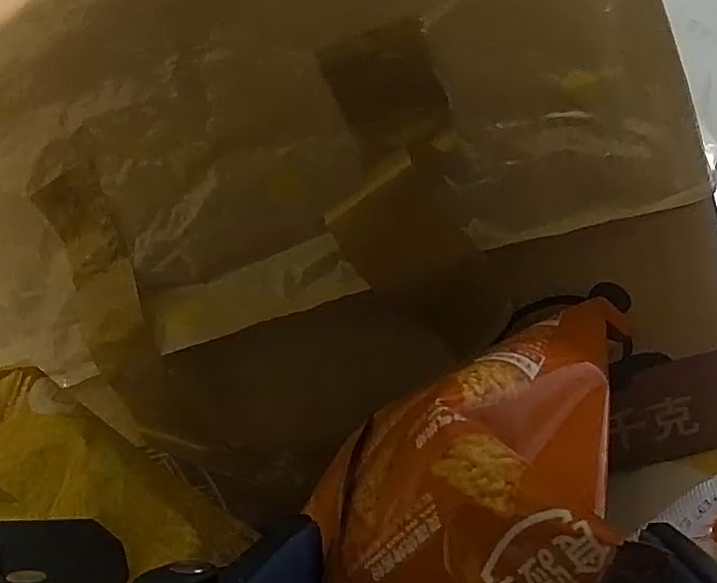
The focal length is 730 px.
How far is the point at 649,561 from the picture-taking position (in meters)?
0.105

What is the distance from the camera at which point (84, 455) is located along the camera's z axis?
175mm

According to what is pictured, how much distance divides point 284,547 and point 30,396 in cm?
10.7

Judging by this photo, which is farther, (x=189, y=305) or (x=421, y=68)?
(x=189, y=305)

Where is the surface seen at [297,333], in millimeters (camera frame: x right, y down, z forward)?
(-18, 12, 220)

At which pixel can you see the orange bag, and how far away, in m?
(482, 488), 0.106 m

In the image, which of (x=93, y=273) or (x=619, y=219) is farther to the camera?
(x=93, y=273)

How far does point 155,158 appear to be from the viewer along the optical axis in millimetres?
214

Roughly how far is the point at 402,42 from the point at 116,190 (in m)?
0.099

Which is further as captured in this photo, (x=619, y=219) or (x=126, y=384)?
(x=126, y=384)

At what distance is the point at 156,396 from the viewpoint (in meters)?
0.243

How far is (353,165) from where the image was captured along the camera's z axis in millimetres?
199

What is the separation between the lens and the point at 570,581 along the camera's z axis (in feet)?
0.317

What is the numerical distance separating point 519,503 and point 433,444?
19 mm

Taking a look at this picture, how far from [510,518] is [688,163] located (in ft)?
0.389

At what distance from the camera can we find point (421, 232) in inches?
7.56

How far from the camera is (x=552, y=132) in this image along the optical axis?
0.182 m

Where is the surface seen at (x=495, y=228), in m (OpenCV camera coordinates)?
(0.036, -0.017, 0.195)
